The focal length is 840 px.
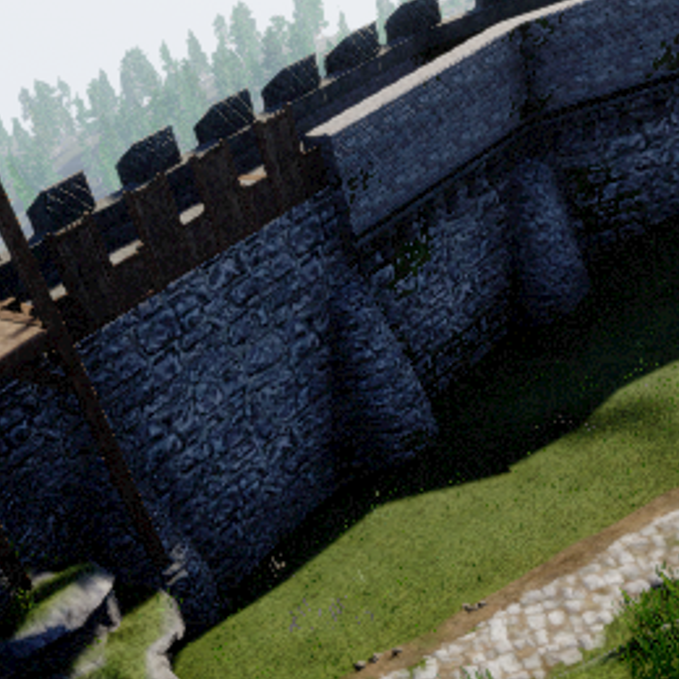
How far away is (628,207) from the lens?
29397 millimetres

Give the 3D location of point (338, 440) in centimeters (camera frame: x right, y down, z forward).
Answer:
(-11, 288, 2356)

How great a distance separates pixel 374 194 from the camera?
2282cm

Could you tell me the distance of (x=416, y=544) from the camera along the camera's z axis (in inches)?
778

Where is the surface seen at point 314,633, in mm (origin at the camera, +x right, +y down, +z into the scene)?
(-505, 6133, 16838)

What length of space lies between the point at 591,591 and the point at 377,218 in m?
11.4

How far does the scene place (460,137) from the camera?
2511 centimetres

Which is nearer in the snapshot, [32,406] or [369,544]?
[32,406]

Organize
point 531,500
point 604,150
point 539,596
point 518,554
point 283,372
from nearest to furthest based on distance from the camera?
point 539,596 < point 518,554 < point 531,500 < point 283,372 < point 604,150

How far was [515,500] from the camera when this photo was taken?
64.8ft

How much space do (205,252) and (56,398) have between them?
4.90 metres

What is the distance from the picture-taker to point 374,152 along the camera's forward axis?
890 inches

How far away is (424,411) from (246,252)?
6991mm

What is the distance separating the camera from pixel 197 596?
1845 centimetres

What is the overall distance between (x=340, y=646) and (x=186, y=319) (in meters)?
8.08

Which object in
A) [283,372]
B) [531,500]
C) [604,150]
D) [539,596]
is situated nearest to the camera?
[539,596]

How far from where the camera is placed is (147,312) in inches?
725

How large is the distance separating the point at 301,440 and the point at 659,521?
9285 millimetres

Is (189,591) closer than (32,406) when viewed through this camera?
No

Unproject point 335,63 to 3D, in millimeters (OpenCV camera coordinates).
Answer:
(-381, -8337, 28375)

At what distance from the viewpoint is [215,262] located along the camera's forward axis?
19734 mm

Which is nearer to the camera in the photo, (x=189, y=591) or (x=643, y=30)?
(x=189, y=591)

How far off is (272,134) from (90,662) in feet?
41.4
